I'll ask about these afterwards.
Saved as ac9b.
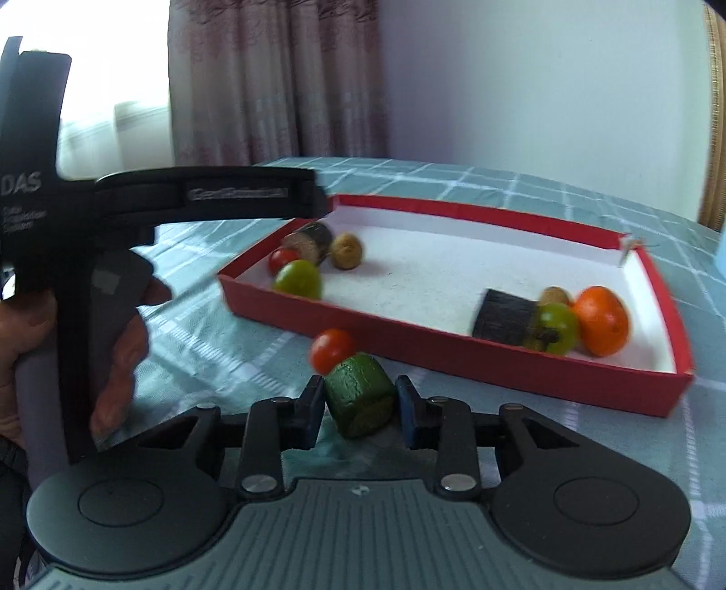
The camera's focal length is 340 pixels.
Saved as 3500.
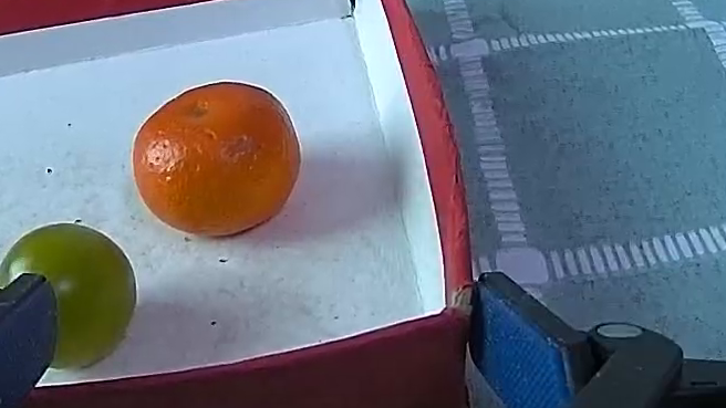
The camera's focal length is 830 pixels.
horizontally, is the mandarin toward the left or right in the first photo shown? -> right
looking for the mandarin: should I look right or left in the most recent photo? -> left
